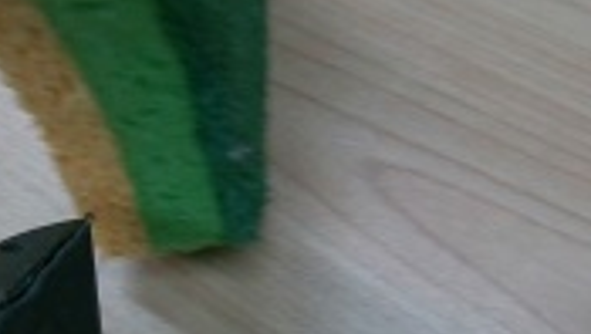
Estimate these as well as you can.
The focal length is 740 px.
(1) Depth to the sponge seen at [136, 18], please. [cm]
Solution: 6.6cm.
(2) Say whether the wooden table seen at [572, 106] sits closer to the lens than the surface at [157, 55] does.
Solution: No.
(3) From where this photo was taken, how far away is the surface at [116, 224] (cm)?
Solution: 11.1cm.
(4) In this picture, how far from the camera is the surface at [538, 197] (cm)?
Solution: 12.4cm.
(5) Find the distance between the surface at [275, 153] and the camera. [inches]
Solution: 5.2in.
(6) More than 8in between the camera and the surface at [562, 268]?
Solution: No.
